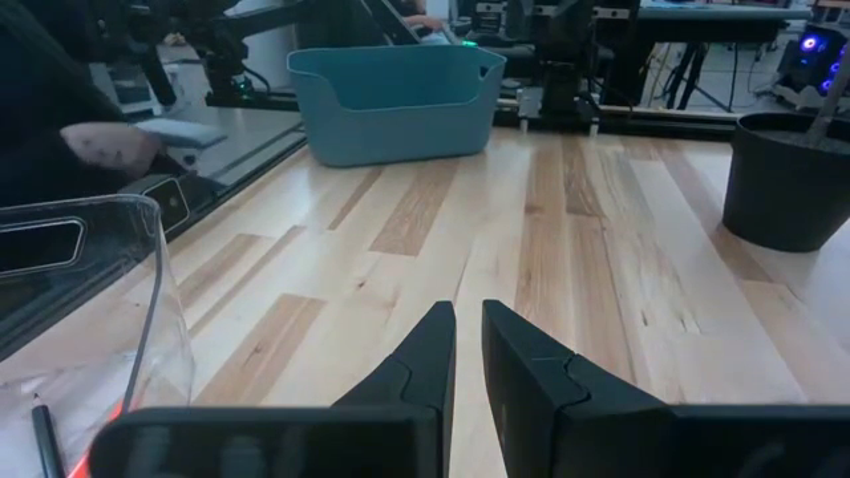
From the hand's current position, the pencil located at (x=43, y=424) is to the left.
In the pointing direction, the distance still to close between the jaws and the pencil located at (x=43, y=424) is 3 in.
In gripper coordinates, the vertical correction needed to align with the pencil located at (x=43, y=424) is 5 in down.
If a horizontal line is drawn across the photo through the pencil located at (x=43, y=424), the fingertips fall above it.
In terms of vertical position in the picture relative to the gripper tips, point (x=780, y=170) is further up.
